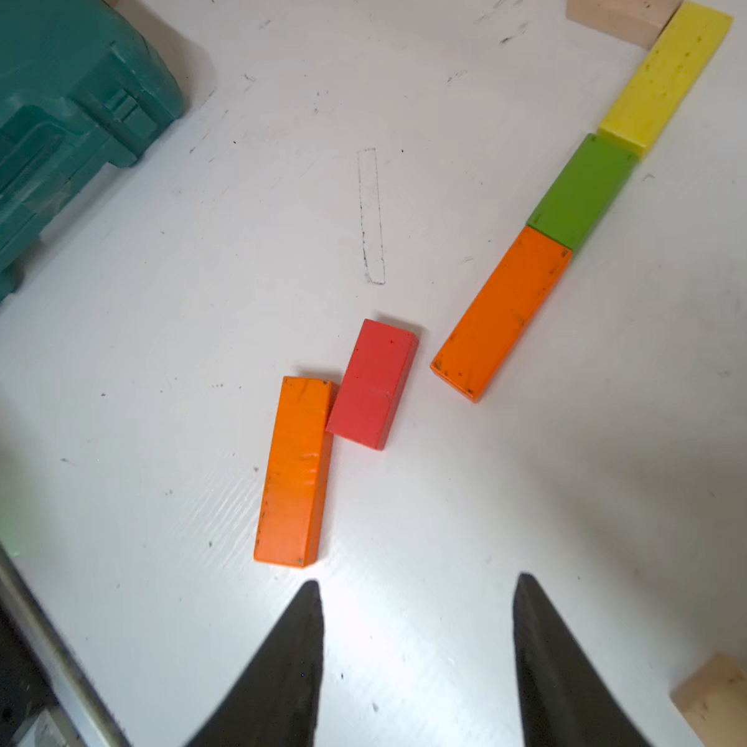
(1) For a 2 centimeters opening, is the loose orange block narrow enough?
Solution: Nope.
(2) Along the viewing direction, how far away is the loose orange block? Give it in cm. Answer in a sentence.
Solution: The depth of the loose orange block is 21.6 centimeters.
